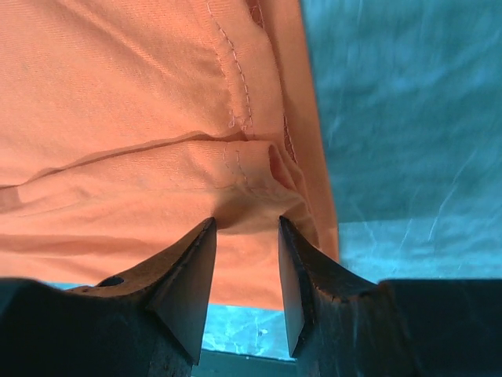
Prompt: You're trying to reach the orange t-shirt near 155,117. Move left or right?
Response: left

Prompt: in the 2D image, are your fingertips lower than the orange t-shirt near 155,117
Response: Yes.

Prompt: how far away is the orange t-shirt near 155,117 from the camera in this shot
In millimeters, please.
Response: Looks like 124 mm.

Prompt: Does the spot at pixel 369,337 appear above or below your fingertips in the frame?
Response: The spot at pixel 369,337 appears below the fingertips in the frame.

